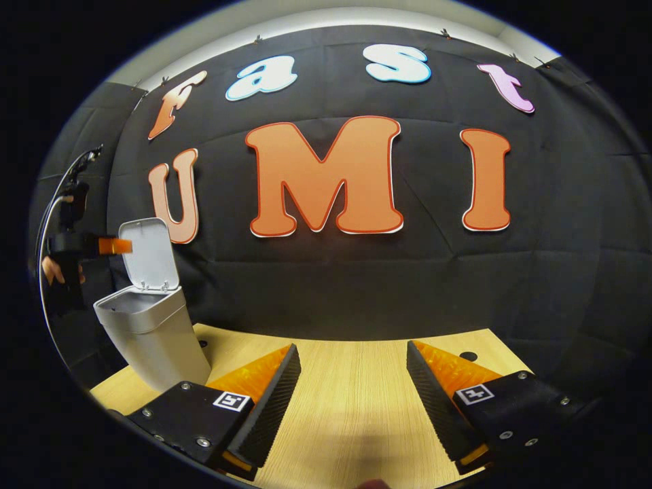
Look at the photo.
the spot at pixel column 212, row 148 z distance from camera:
499 millimeters
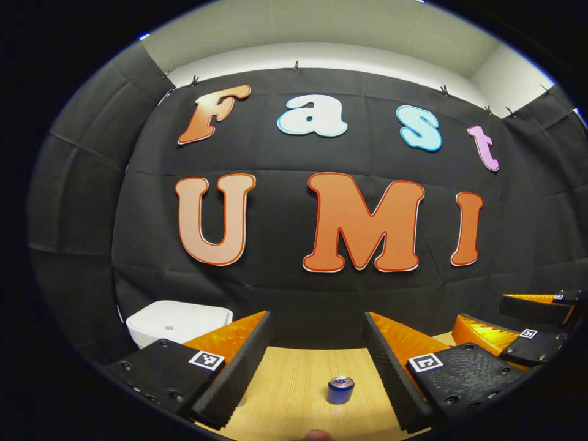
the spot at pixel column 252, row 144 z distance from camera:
639 millimeters
